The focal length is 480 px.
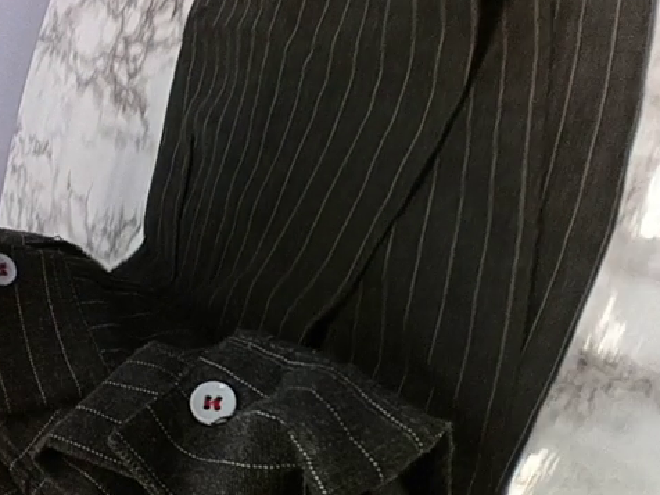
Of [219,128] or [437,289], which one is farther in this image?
[219,128]

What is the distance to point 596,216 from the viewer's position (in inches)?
5.17

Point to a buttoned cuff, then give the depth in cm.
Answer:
(211,404), 11.1 cm

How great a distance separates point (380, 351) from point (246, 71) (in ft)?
0.471

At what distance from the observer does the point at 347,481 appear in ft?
0.263

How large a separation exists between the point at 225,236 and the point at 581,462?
0.585 ft

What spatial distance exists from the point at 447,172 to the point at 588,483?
116 mm

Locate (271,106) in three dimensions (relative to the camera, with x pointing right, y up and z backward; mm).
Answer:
(-26, 63, -206)

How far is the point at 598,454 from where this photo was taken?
0.129 m

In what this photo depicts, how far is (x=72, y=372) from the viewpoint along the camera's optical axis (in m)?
0.136

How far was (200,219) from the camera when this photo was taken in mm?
237

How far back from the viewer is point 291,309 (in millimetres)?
193

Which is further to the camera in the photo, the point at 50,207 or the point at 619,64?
the point at 50,207

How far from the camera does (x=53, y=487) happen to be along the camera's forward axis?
4.13 inches

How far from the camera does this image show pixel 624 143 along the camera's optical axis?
0.128 meters

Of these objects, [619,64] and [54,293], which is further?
[54,293]

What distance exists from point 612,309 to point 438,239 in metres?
0.062

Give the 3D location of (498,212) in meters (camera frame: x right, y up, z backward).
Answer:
(0.054, 0.011, -0.145)
